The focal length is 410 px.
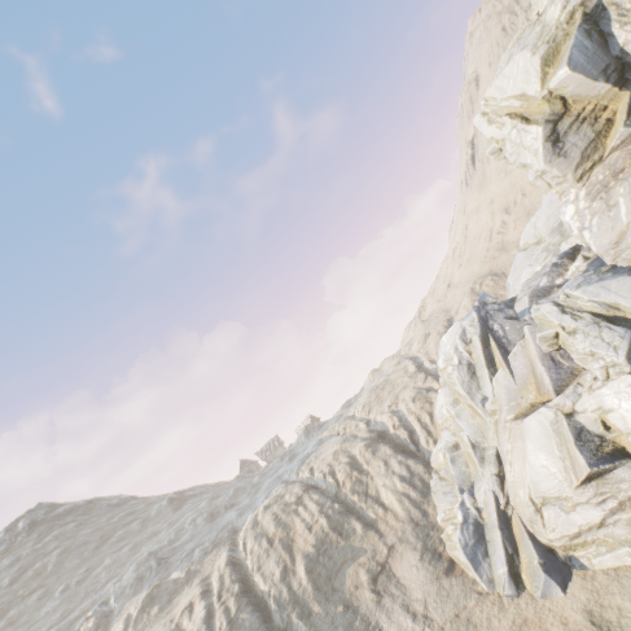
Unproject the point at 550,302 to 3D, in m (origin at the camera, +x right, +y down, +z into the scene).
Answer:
(12.27, -0.64, 20.96)

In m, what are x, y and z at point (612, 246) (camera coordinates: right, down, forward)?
(15.07, -3.45, 20.28)

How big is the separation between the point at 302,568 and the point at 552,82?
3390cm

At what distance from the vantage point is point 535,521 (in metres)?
19.1

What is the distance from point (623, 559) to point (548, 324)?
10877 millimetres

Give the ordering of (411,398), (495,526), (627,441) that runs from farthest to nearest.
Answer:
(411,398), (495,526), (627,441)

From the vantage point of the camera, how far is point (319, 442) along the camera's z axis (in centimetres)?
5501

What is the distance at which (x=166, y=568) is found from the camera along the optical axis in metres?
47.0

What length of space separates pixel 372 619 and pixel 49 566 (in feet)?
244

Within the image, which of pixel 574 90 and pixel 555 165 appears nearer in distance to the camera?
pixel 574 90

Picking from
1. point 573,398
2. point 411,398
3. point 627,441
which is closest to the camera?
point 627,441

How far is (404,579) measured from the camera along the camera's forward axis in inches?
931

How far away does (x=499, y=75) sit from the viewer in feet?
82.3

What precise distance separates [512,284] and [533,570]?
72.7 ft

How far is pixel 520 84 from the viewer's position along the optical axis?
929 inches

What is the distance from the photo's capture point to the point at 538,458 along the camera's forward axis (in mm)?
19883

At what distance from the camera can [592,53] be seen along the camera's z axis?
65.5 ft

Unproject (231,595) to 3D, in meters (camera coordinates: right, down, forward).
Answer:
(-6.41, 21.74, 31.99)

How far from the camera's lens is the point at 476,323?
2688cm

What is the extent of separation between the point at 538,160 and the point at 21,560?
104m

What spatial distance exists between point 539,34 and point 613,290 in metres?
14.2

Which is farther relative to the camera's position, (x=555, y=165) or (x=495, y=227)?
(x=495, y=227)

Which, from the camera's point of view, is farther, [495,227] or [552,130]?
[495,227]
